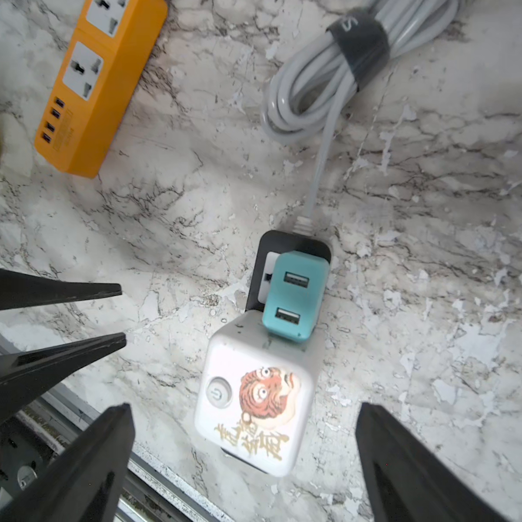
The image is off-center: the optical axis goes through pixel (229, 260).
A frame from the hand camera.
(1) Give three numbers, x, y, z, in cm: the position of the teal plug relative to the camera, with axes x right, y down, z forward.
Solution: 3.3, 0.5, 14.8
(2) What move, in cm along the camera axes (x right, y down, z forward), would bring the gripper's fingertips exactly to the orange cube adapter?
Solution: -9.2, -22.0, 13.2
